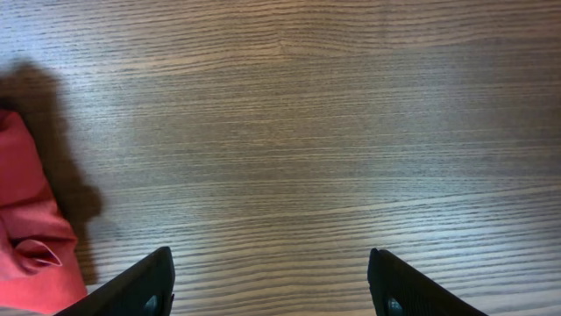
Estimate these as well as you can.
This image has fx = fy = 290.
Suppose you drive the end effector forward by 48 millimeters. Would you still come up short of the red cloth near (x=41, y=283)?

Yes.

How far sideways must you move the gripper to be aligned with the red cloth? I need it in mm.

Left by 176 millimeters.

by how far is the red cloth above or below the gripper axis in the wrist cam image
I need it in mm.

Down by 102 millimeters.

